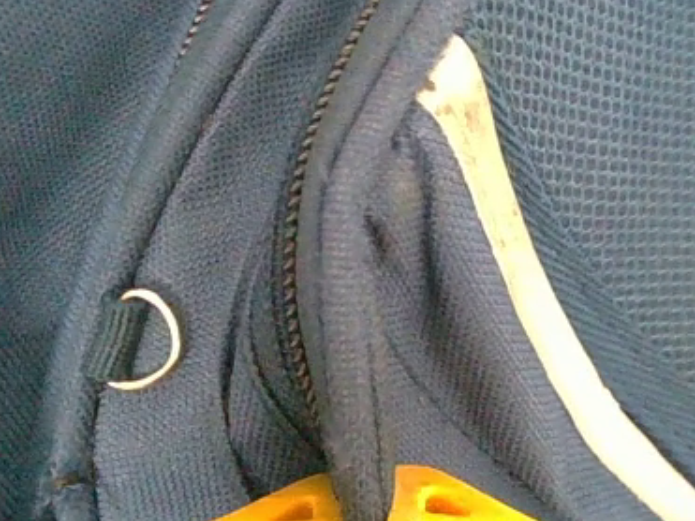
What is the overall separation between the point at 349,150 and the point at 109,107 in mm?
39

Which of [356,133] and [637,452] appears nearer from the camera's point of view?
[356,133]

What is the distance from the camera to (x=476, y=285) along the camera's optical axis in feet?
0.318

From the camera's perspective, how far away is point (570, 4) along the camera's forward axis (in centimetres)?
9.5

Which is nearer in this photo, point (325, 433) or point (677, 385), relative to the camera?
point (325, 433)

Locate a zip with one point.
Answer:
[319,137]

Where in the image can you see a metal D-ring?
(141, 340)

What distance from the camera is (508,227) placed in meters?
0.098

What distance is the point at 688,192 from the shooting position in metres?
0.108

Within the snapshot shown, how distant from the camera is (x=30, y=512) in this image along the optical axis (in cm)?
10.5

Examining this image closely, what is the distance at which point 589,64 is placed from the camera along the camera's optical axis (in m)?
0.098

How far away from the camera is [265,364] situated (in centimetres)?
9.7

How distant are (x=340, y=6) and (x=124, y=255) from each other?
0.137 ft

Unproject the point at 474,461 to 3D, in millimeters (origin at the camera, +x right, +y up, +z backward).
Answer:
(18, -29, -105)

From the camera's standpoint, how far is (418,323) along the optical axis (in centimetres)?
10.0

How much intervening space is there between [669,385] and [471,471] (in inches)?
1.35

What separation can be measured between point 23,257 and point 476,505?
0.069 meters

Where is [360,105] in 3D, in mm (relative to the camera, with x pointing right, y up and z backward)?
(2, 17, -82)
